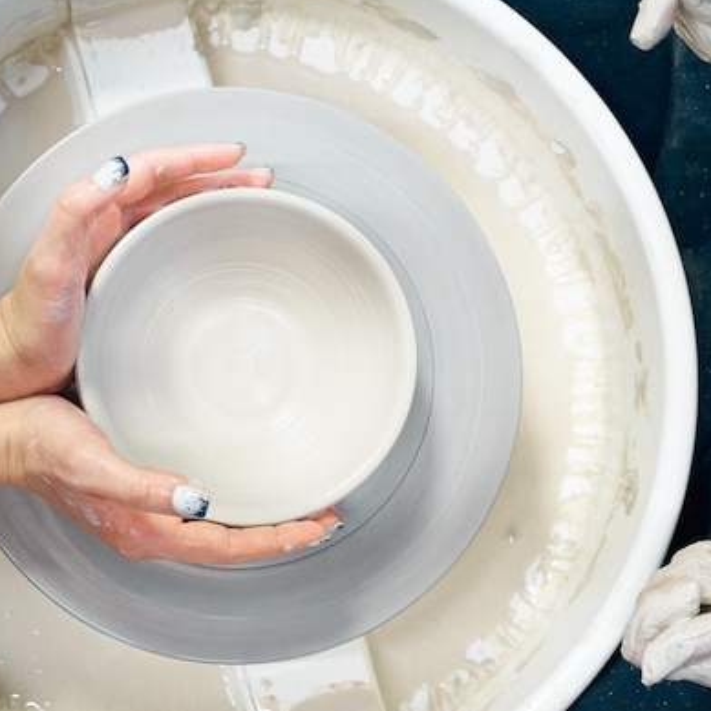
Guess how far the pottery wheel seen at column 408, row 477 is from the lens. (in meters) 0.941 meters
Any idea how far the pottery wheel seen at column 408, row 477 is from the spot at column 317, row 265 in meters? 0.126 meters
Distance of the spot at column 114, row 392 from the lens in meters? 0.914 meters
